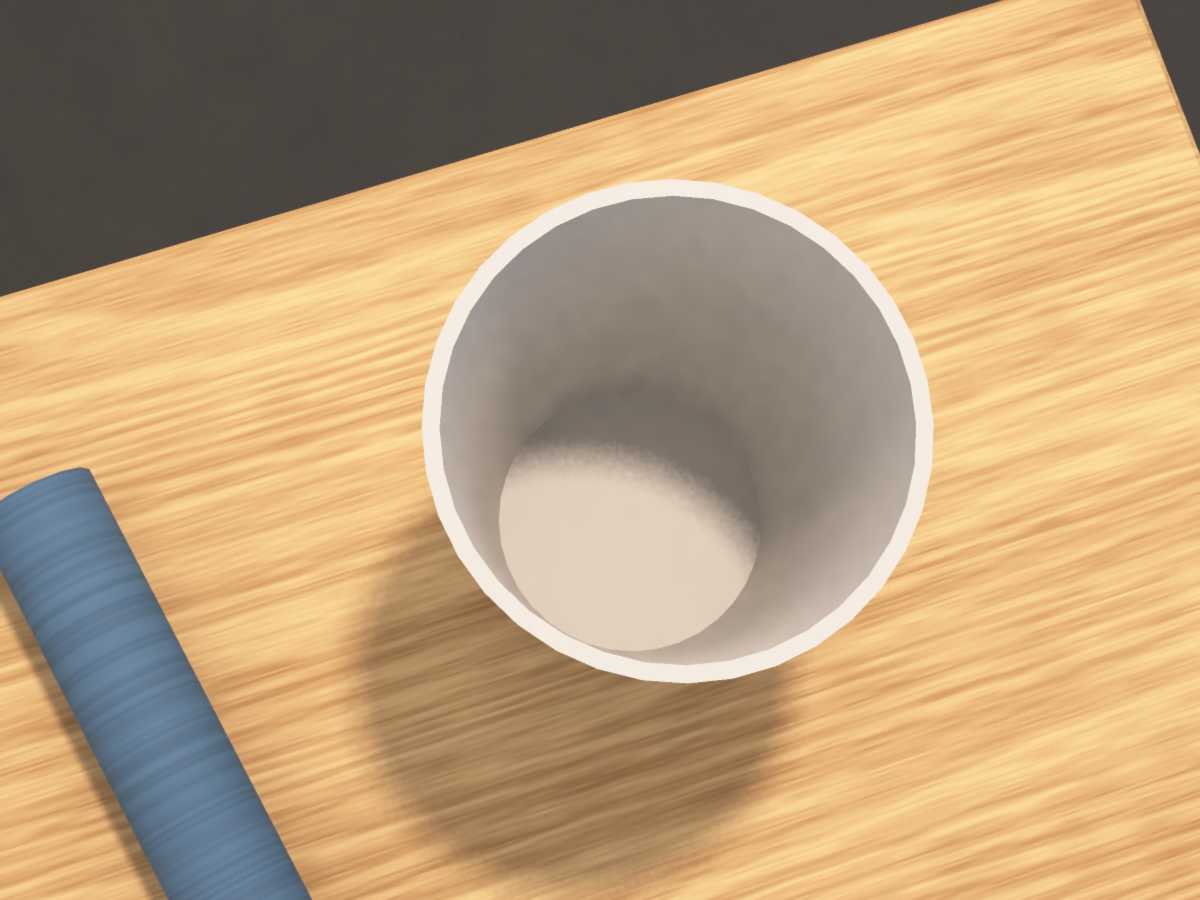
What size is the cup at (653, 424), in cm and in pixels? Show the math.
Physical size ~ 8.7 cm
Opposite edges: (429, 368), (925, 493)
Size in the image = sqrt((925 - 429)**2 + (493 - 368)**2) = 512 px
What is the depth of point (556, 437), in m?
0.505
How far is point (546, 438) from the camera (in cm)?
50.4
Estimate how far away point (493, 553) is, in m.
0.463
